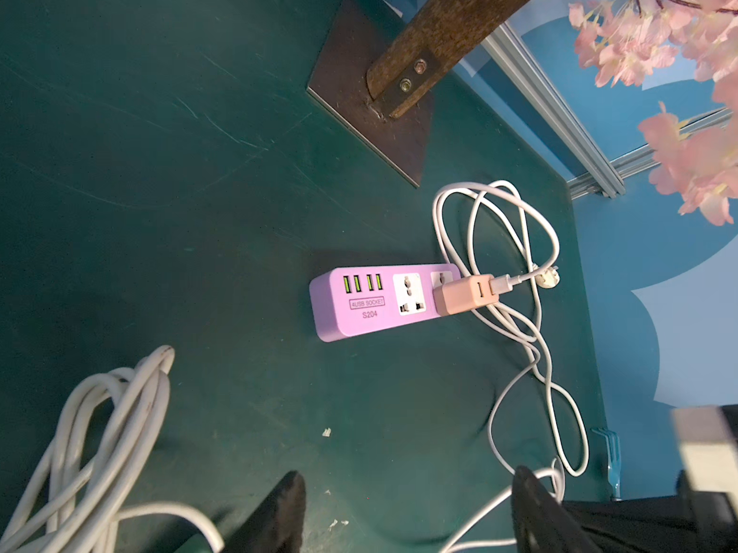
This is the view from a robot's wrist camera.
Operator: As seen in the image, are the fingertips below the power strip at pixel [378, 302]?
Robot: yes
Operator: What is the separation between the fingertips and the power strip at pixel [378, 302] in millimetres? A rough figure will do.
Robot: about 163 mm
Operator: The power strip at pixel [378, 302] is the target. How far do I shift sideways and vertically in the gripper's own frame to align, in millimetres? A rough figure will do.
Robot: left 24 mm, down 31 mm
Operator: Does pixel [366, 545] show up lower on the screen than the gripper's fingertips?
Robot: yes
